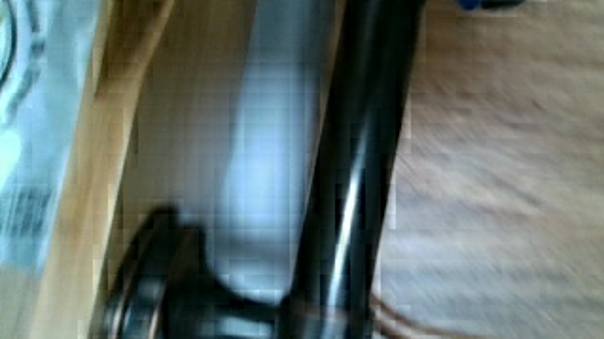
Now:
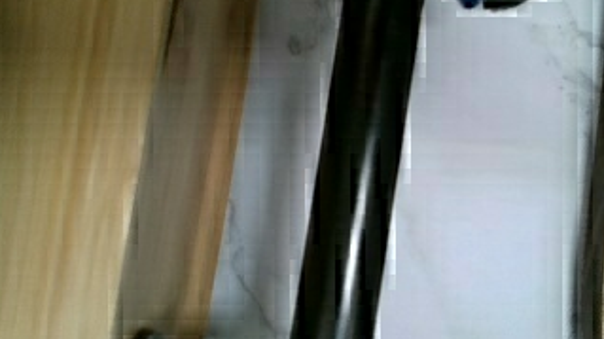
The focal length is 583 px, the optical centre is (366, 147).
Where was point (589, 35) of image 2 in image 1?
out of view
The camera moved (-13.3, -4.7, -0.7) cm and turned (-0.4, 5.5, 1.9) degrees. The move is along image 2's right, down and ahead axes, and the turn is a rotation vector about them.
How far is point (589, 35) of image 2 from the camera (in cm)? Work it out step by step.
Same point in image 1: out of view, so can't triangulate
Estimated depth ≈ 23.7 cm
